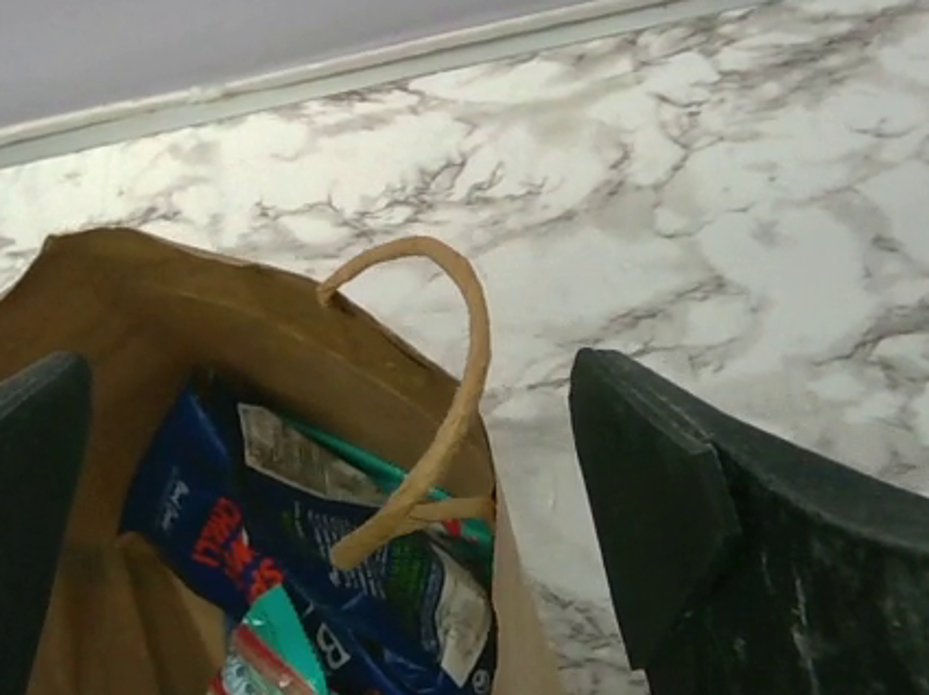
Query: which side of the image does the paper bag at pixel (149, 309) need to move toward to line up with the gripper?
[a] right [b] left
Result: [a] right
Query: Looking from the dark blue snack packet at pixel (241, 501) in the image, is the paper bag at pixel (149, 309) up or down?
[a] up [b] down
Result: [a] up
Query: Along the image's horizontal axis, which side of the dark blue snack packet at pixel (241, 501) do the jaws fall on?
[a] right [b] left
Result: [a] right
